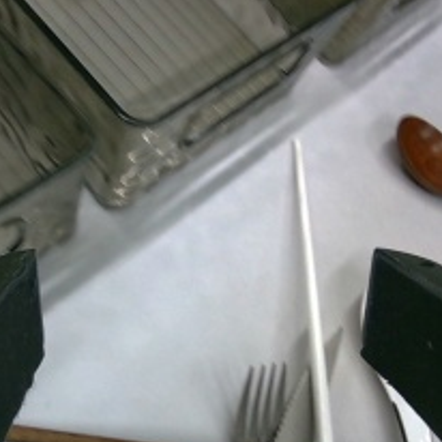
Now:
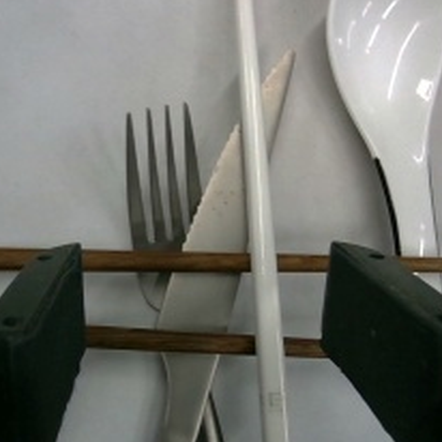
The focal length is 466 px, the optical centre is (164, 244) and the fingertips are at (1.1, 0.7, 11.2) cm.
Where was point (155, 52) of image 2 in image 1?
[252, 313]
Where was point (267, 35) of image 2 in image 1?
[323, 306]
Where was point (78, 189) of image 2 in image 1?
[198, 403]
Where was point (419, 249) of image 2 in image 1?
out of view
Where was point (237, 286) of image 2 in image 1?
out of view
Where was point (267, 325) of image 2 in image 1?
out of view
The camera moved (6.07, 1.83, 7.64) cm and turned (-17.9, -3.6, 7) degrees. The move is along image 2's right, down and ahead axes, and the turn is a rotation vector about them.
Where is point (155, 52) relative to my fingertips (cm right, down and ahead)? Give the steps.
Same point in image 1: (252, 313)
Lens distortion: small
Without the rotation = (252, 313) rotated by (17.9, 3.6, -7) degrees = (282, 153)
Parallax in x = 282 - 155 = 127 px
Pixels from centre = 282 - 164 = 118 px
Depth = (focal length * move right - pixels from centre * move ahead) / parallax = (466 * 6.07 - 118 * 7.64) / 127 = (2828.62 - 901.52) / 127 = 1927.1 / 127 = 15.2 cm
Right of the camera = (x - centre x) * depth / focal length = (155 - 164) * 15.2 / 466 = -0.3 cm
Down from the camera = (y - centre y) * depth / focal length = (52 - 244) * 15.2 / 466 = -6.3 cm
Offset = (right, down, depth) - fingertips = (-0.3, -6.3, 15.2) - (1.1, 0.7, 11.2) = (-1.4, -7.0, 4.0) cm
Is that point where the fingertips would close? no
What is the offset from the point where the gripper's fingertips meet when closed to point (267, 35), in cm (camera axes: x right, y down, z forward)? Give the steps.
Same point in image 1: (323, 306)
Lens distortion: small
Without the rotation = (323, 306) rotated by (17.9, 3.6, -7) degrees = (357, 136)
Parallax in y = 136 - 35 = 101 px
Pixels from centre = 136 - 244 = -108 px
Depth = (focal length * move down - pixels from centre * move ahead) / parallax = (466 * 1.83 - (-108) * 7.64) / 101 = (852.78 - (-825.12)) / 101 = 1677.9 / 101 = 16.6 cm
Right of the camera = (x - centre x) * depth / focal length = (267 - 164) * 16.6 / 466 = 3.7 cm
Down from the camera = (y - centre y) * depth / focal length = (35 - 244) * 16.6 / 466 = -7.4 cm
Offset = (right, down, depth) - fingertips = (3.7, -7.4, 16.6) - (1.1, 0.7, 11.2) = (2.6, -8.1, 5.4) cm
Is that point where the fingertips would close? no
